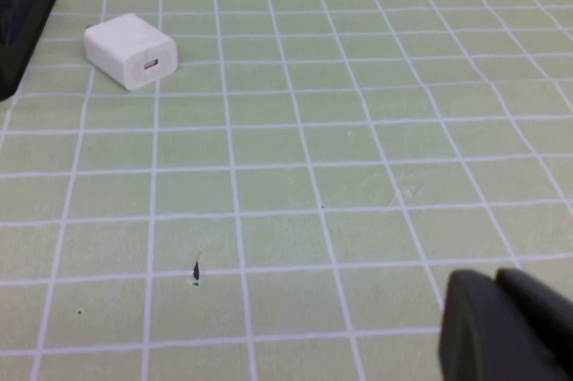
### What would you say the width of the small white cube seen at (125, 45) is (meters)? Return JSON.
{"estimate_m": 0.063}

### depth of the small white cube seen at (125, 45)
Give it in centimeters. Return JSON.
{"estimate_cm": 44.3}

